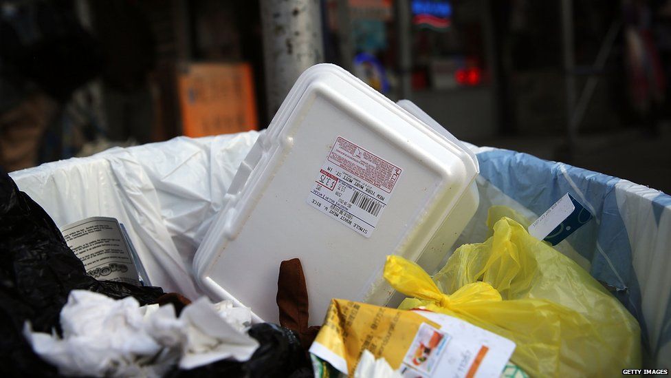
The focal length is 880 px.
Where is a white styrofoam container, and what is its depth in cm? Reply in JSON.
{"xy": [344, 175], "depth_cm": 73.2}
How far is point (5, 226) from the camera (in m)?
0.693
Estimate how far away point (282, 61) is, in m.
0.972
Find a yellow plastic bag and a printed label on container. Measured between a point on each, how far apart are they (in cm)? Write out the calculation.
Yellow plastic bag: at (529, 303), depth ≈ 67.9 cm
Printed label on container: at (354, 186), depth ≈ 73.0 cm
Difference across the image ≈ 16.1 cm
Depth difference = 73.0 - 67.9 = 5.1 cm
Straight-line distance = sqrt(difference across the image^2 + depth difference^2) = sqrt(16.1^2 + 5.1^2) = 16.9 cm
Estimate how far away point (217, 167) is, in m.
0.923
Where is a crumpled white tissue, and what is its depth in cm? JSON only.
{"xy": [139, 337], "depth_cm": 60.6}
